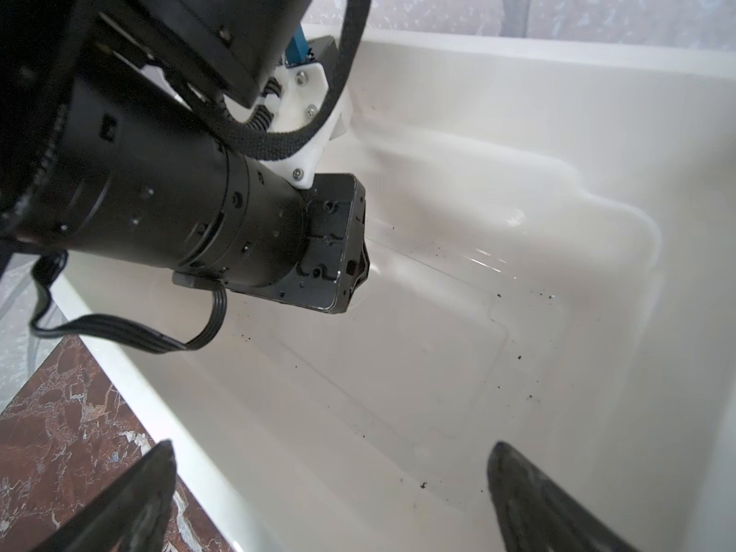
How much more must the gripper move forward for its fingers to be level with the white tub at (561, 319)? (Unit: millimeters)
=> 142 millimeters
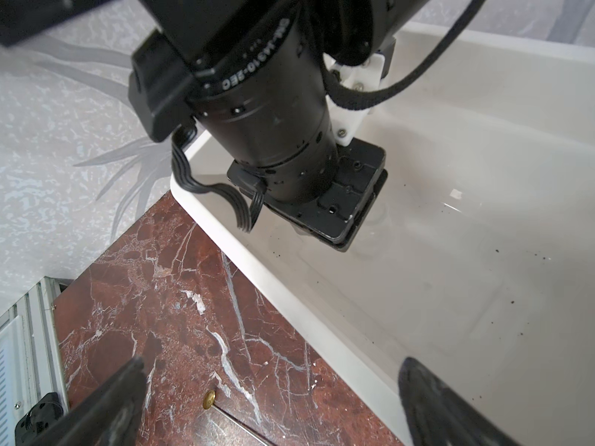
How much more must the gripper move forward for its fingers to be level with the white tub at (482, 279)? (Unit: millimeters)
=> 147 millimeters
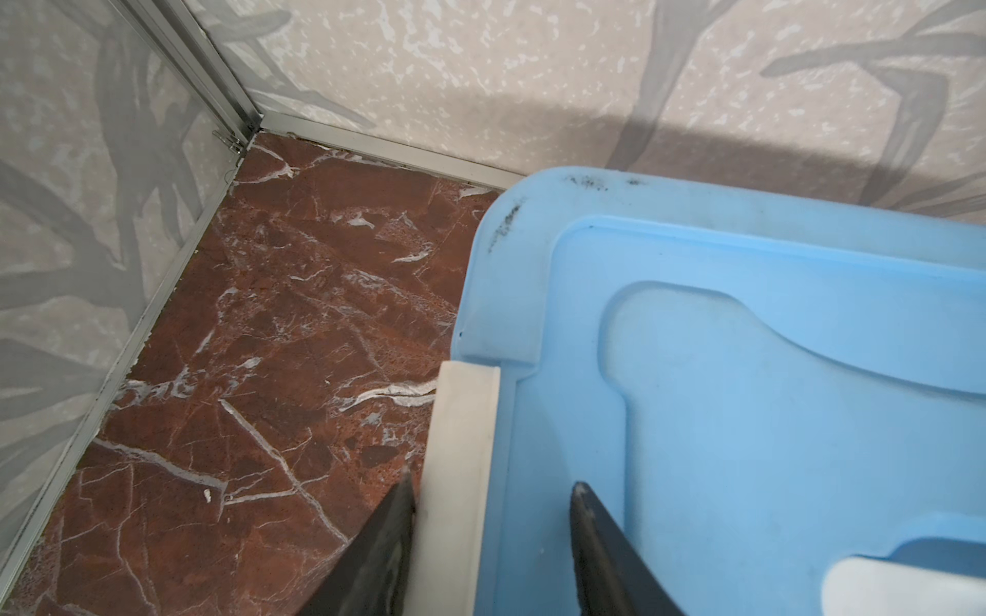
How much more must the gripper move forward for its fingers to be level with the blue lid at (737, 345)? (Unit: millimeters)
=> 32 millimeters
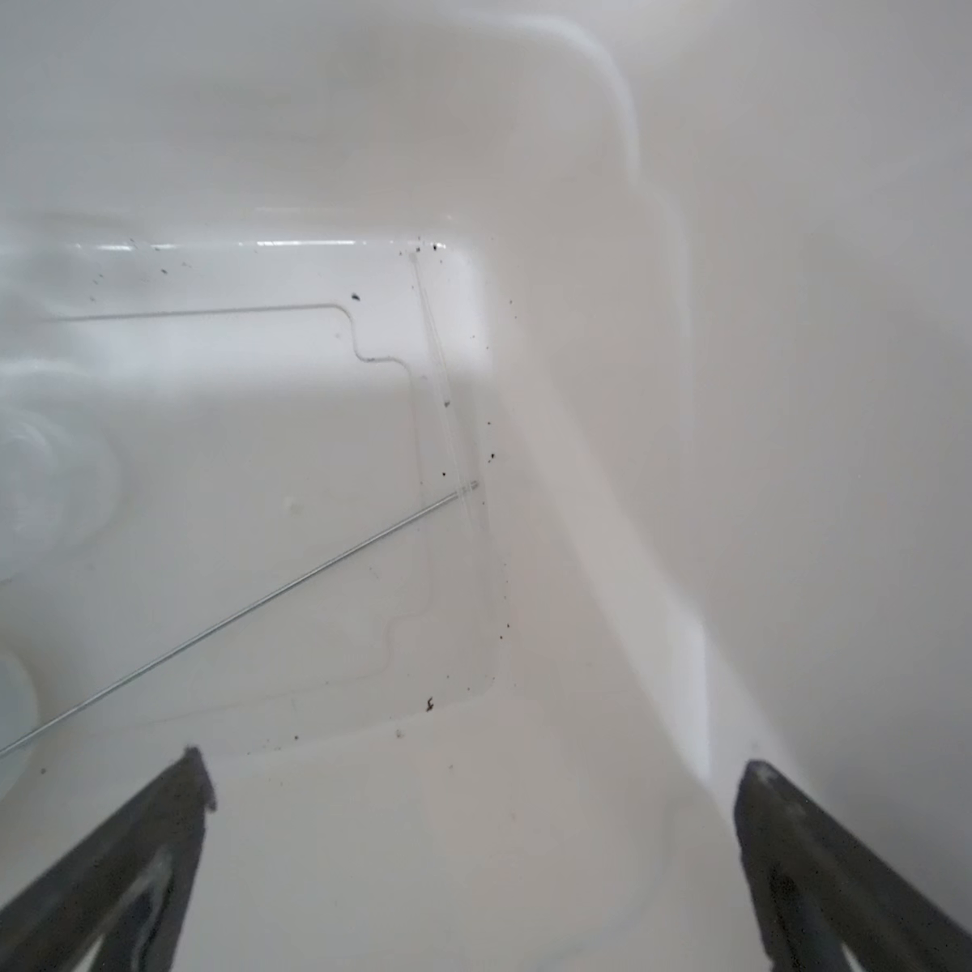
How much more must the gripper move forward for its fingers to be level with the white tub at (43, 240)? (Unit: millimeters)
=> 132 millimeters
